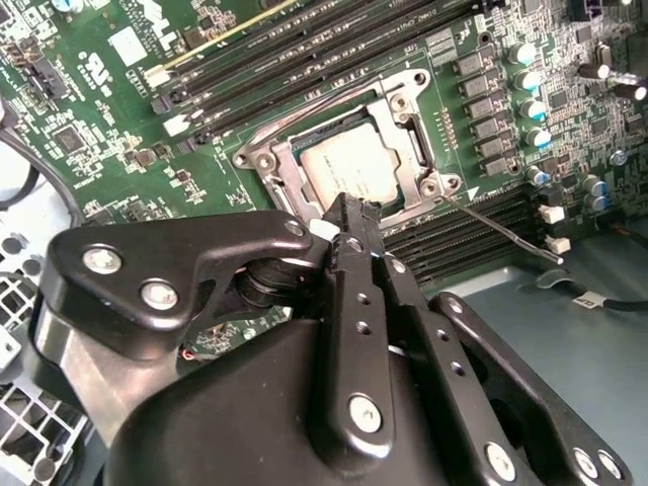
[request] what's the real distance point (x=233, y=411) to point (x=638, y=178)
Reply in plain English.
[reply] Taking depth into account, point (x=233, y=411) and point (x=638, y=178) are 24.1 cm apart.
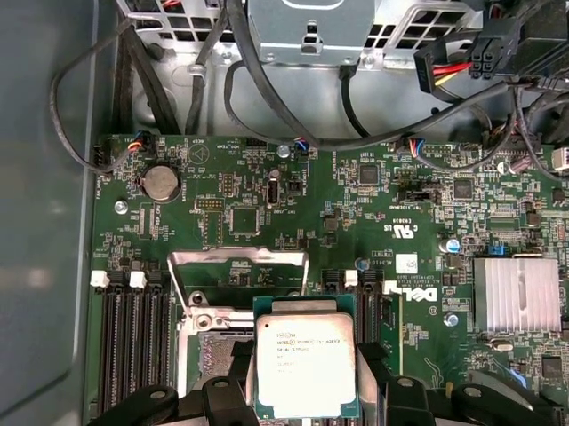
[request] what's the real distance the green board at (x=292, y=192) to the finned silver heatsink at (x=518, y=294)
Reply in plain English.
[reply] Taking depth into account, the green board at (x=292, y=192) and the finned silver heatsink at (x=518, y=294) are 14.3 cm apart.
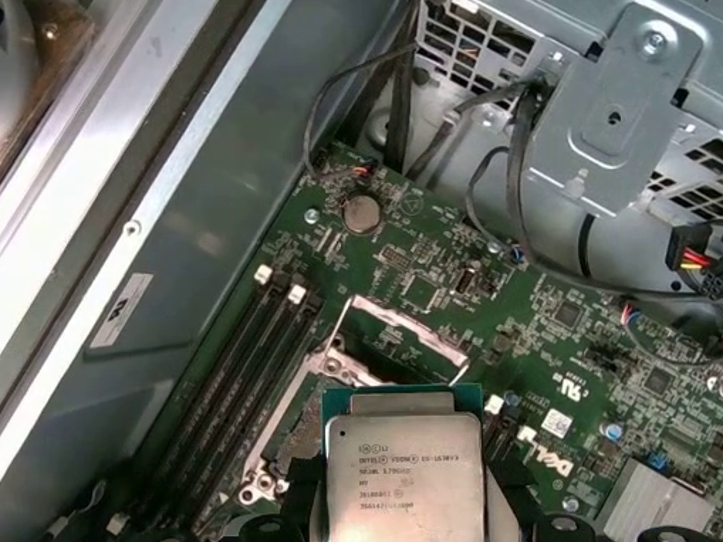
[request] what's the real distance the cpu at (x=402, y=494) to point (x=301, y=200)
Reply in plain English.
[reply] Taking depth into account, the cpu at (x=402, y=494) and point (x=301, y=200) are 19.5 cm apart.
